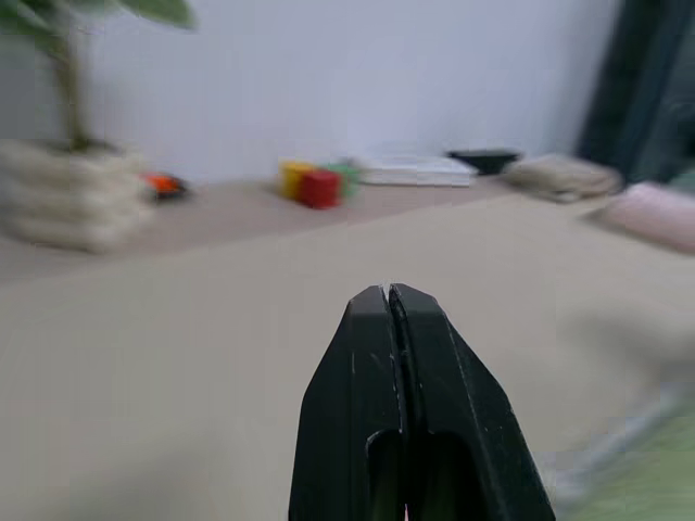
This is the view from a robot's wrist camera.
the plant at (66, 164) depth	34.9 cm
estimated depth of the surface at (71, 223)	36.6 cm
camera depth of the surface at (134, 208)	39.8 cm
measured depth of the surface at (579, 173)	74.4 cm
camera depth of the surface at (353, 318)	7.8 cm
